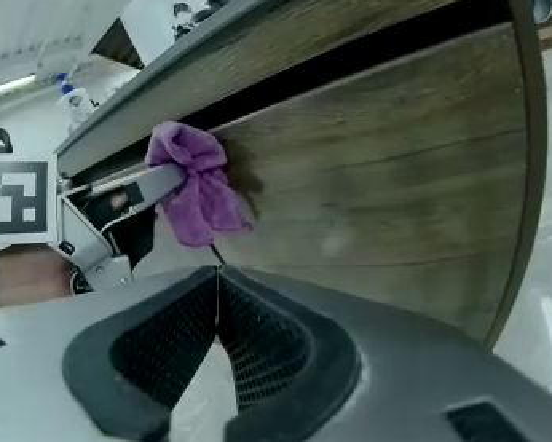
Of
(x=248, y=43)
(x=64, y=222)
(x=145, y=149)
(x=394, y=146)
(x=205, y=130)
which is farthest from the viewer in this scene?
(x=145, y=149)

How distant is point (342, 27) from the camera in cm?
13.2

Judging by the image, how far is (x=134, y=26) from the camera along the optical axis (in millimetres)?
2467

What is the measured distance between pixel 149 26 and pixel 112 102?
152.82 inches

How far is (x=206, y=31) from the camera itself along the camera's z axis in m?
0.145

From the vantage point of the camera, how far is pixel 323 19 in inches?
5.14

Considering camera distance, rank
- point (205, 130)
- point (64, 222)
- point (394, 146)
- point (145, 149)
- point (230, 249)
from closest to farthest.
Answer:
point (64, 222) → point (394, 146) → point (205, 130) → point (145, 149) → point (230, 249)

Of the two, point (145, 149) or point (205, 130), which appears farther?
point (145, 149)

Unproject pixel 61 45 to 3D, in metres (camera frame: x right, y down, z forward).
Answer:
(-3.646, -2.838, 2.276)

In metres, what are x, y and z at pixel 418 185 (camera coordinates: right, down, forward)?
(0.125, -0.024, 0.205)

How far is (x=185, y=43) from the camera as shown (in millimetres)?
155

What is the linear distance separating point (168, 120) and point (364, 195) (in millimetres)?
213

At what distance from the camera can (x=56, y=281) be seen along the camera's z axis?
143 mm

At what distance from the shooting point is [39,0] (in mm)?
1131

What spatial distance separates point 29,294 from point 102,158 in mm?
253

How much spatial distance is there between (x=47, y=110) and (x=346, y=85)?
18.682ft

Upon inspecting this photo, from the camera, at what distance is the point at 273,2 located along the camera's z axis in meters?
0.126

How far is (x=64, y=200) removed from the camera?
0.419ft

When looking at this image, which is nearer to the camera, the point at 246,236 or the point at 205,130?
the point at 205,130

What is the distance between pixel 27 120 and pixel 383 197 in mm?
5632

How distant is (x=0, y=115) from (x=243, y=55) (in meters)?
5.544

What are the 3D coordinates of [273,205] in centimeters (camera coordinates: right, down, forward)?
(-0.2, -1.7, 26.6)
